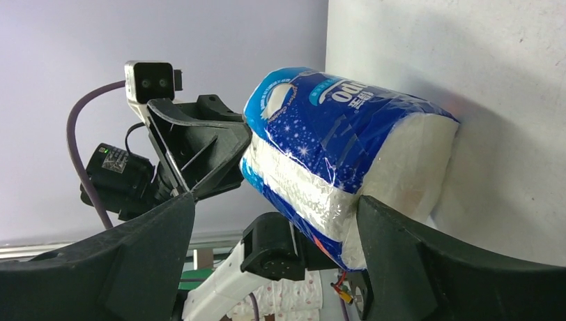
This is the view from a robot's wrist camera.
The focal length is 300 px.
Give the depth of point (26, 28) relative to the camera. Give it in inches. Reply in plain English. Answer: Measured from the camera, point (26, 28) is 20 inches away.
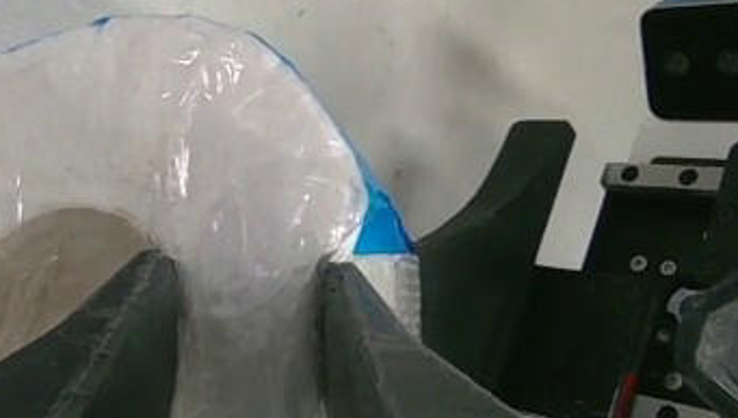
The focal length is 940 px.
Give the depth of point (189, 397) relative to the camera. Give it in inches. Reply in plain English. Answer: Measured from the camera, point (189, 397) is 6 inches away.
